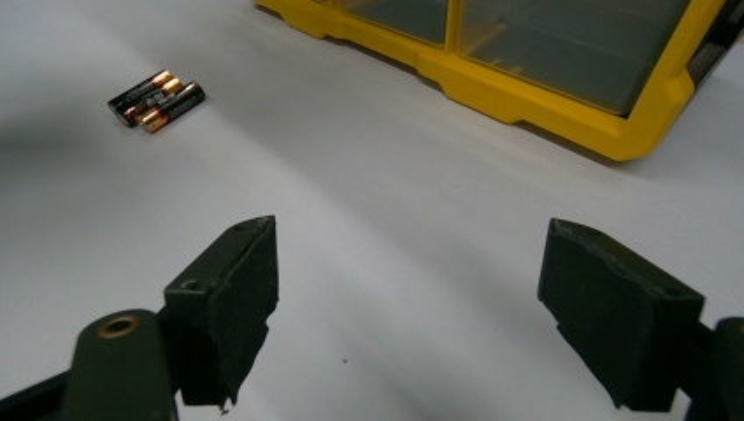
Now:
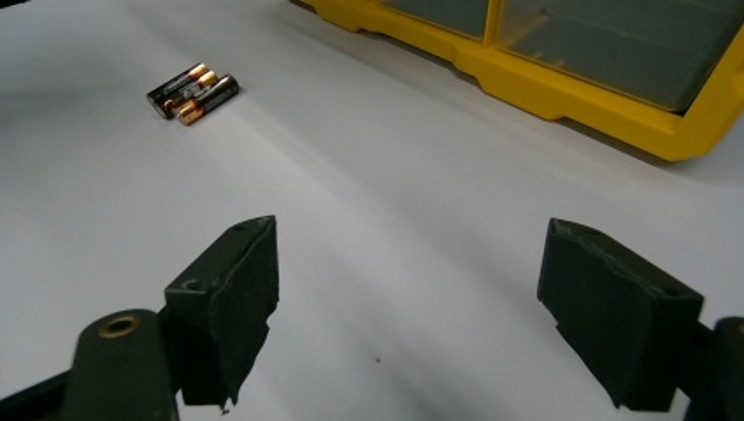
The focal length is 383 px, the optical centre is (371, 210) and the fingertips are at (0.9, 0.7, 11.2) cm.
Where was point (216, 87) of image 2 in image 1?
[181, 94]
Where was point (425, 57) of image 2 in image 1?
[390, 63]
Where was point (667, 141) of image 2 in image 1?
[614, 142]
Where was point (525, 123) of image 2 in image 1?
[486, 127]
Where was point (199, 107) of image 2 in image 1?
[163, 115]
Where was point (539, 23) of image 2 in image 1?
[497, 31]
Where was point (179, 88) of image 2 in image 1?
[143, 95]
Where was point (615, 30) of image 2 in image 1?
[565, 39]
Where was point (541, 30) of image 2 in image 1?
[499, 38]
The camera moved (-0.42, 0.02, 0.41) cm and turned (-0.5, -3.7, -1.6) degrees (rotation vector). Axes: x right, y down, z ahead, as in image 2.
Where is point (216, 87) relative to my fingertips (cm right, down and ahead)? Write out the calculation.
Match in image 1: (181, 94)
Lens distortion: small
With the camera's turn undone = (181, 94) rotated by (0.5, 3.7, 1.6) degrees = (214, 89)
Disparity in x = 214 - 216 = -2 px, too small to triangulate
Estimated depth ≈ 27.6 cm
Right of the camera = (x - centre x) * depth / focal length = (216 - 371) * 27.6 / 383 = -11.2 cm
Down from the camera = (y - centre y) * depth / focal length = (87 - 210) * 27.6 / 383 = -8.9 cm
From the fingertips = (right, down, depth) - fingertips = (-11.2, -8.9, 27.6) - (0.9, 0.7, 11.2) = (-12.1, -9.6, 16.4) cm
Between the fingers? no
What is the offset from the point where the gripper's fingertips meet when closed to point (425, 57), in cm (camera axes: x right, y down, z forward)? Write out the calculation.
Match in image 1: (390, 63)
Lens distortion: small
With the camera's turn undone = (390, 63) rotated by (0.5, 3.7, 1.6) degrees = (419, 59)
Disparity in x = 419 - 425 = -6 px, too small to triangulate
Estimated depth ≈ 29.7 cm
Right of the camera = (x - centre x) * depth / focal length = (425 - 371) * 29.7 / 383 = 4.2 cm
Down from the camera = (y - centre y) * depth / focal length = (57 - 210) * 29.7 / 383 = -11.9 cm
From the fingertips = (right, down, depth) - fingertips = (4.2, -11.9, 29.7) - (0.9, 0.7, 11.2) = (3.3, -12.6, 18.5) cm
Between the fingers? no
